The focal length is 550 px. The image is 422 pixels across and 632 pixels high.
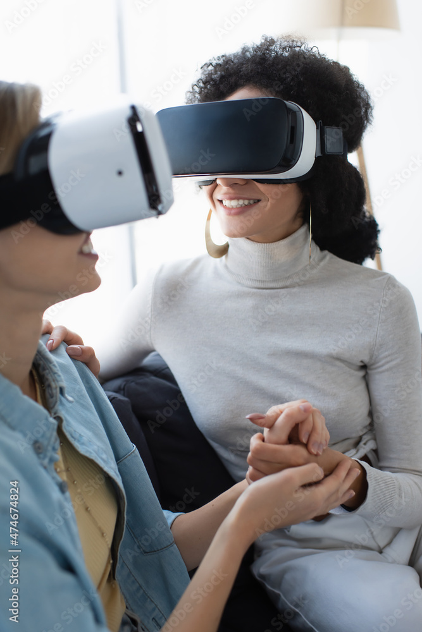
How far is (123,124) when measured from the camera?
52 centimetres

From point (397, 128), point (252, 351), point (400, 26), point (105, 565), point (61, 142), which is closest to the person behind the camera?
point (61, 142)

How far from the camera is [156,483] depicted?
1.13 metres

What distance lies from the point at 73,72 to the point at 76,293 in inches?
69.2

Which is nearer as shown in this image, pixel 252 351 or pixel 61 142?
pixel 61 142

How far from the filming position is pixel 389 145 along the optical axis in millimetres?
2355

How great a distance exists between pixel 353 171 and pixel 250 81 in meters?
0.31

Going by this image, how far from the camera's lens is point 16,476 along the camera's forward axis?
57 centimetres

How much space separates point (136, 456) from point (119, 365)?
42cm

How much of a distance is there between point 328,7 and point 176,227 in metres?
1.18

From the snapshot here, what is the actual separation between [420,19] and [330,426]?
1818mm

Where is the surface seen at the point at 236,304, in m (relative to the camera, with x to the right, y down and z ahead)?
(0.06, -0.02, 1.17)

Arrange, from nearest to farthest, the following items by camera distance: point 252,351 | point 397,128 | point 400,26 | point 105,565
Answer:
1. point 105,565
2. point 252,351
3. point 400,26
4. point 397,128

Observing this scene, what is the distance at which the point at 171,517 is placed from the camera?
946 mm

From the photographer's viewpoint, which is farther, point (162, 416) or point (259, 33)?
point (259, 33)

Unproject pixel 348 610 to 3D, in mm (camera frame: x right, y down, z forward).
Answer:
(235, 502, 936)

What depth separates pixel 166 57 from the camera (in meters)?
2.52

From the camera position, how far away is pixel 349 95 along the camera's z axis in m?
1.19

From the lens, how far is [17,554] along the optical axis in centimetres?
53

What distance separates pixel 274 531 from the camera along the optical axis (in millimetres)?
1129

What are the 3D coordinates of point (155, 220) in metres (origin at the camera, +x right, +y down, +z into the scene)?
(-0.26, -0.45, 2.58)

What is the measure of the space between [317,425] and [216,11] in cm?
220

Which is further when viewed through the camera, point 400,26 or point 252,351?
point 400,26
